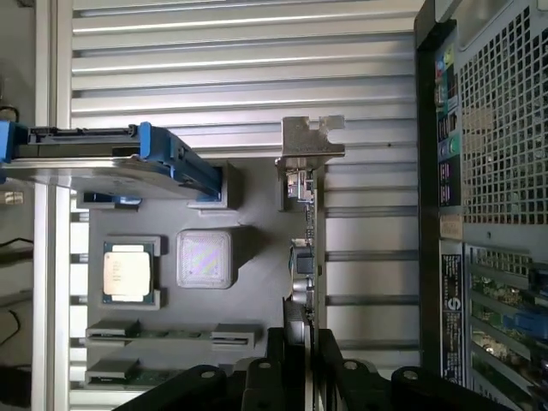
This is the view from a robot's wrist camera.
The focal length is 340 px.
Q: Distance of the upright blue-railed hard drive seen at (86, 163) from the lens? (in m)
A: 0.160 meters
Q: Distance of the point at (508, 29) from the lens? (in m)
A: 0.185 meters
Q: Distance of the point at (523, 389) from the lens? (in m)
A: 0.185 meters
